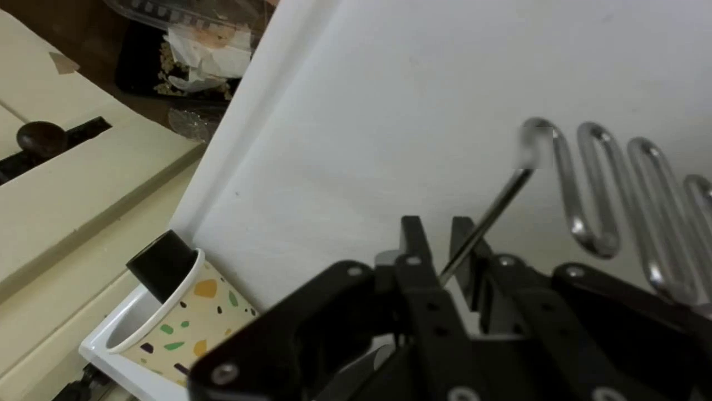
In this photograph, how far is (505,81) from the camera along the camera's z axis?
0.148 metres

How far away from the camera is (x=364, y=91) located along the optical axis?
0.569 ft

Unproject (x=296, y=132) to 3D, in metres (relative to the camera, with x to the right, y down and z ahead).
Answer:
(-0.031, -0.034, 0.202)

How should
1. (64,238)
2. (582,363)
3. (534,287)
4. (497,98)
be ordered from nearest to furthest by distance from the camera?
(582,363), (534,287), (497,98), (64,238)

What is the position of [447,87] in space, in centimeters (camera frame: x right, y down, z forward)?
(3.4, -4.4, 15.8)

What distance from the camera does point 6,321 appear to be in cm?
40.0

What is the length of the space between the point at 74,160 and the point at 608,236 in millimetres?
566

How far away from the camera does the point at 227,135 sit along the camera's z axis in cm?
22.5

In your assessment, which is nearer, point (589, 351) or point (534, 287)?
point (589, 351)

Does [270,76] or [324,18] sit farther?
[270,76]

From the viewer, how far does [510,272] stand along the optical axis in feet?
0.397

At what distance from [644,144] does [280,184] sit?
6.60 inches

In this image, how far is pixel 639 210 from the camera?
0.157 meters

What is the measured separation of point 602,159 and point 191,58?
445 mm

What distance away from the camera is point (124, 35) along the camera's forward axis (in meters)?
0.472

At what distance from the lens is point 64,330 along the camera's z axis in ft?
1.371

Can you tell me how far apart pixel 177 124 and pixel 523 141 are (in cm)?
45.1

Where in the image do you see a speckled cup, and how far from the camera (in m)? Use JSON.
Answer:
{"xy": [199, 312], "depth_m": 0.259}
